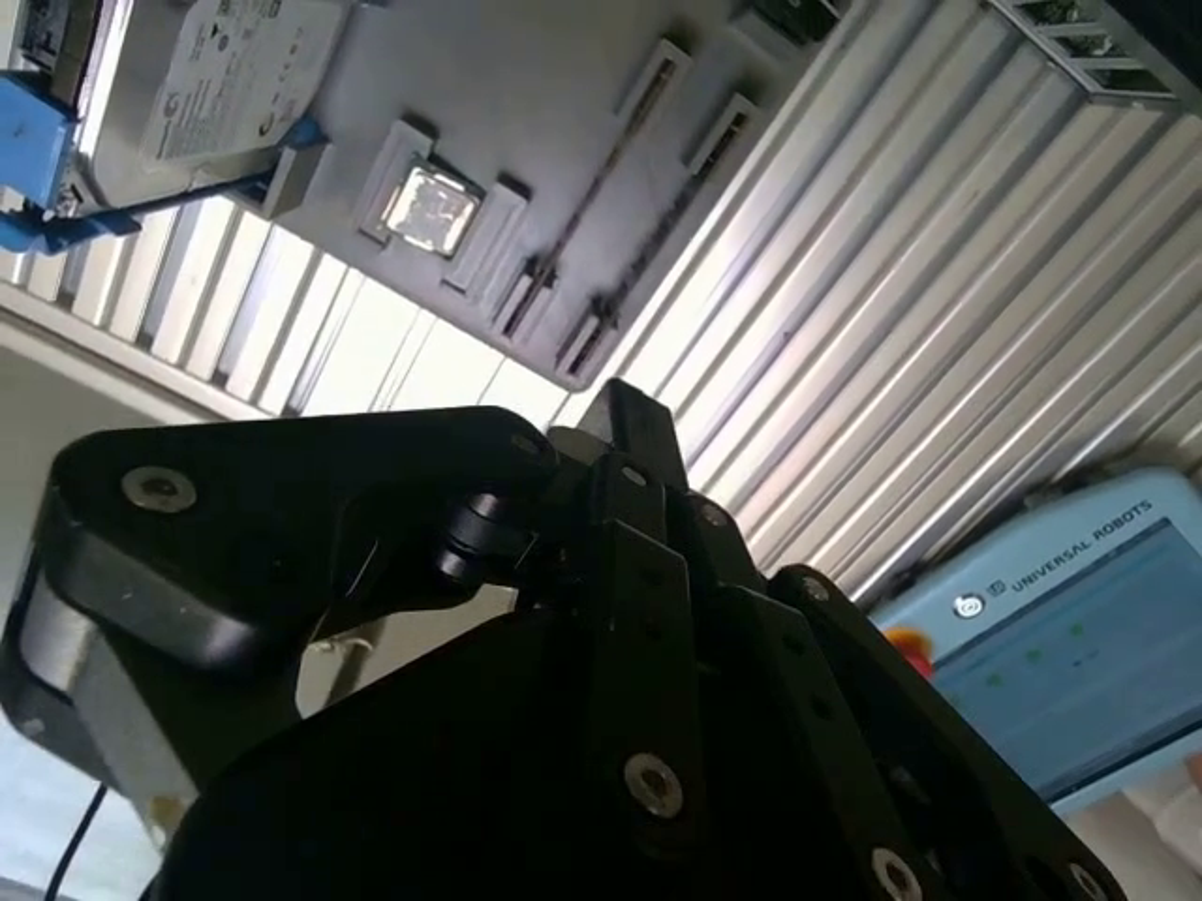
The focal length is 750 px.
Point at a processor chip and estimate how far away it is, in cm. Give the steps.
Pixel: (432, 211)
Endpoints: (395, 192), (467, 228)
Size in the image = sqrt((467 - 395)^2 + (228 - 192)^2) = 80 px
Real size ≈ 3.4 cm
Depth = focal length * real size / size in the image = 750 * 3.4 / 80 = 31.9 cm
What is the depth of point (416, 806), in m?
0.060
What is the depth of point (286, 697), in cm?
7.0
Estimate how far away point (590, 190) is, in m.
0.333
